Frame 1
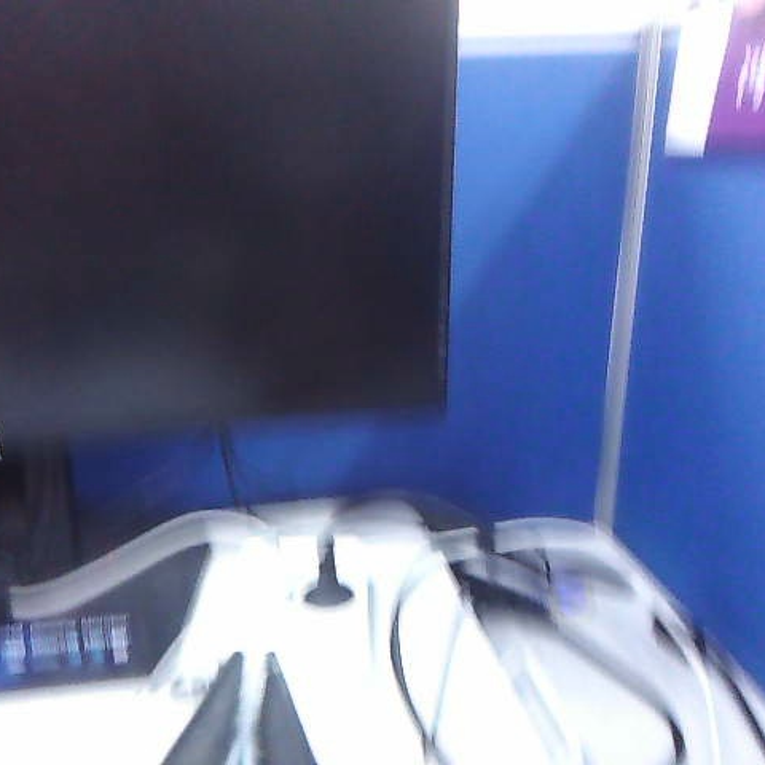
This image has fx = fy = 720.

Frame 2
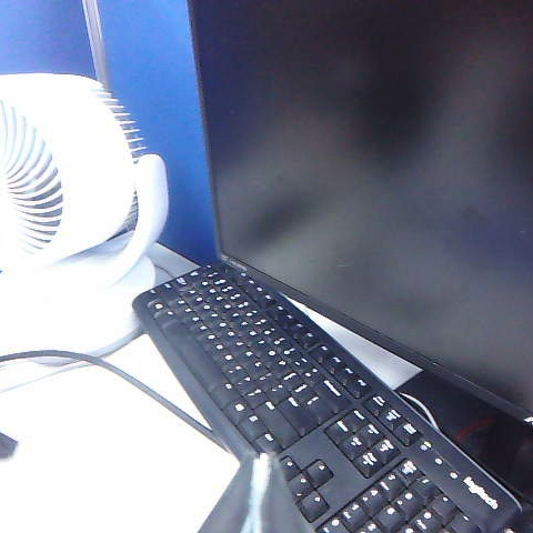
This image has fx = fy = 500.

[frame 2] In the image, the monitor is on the right.
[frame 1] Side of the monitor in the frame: left.
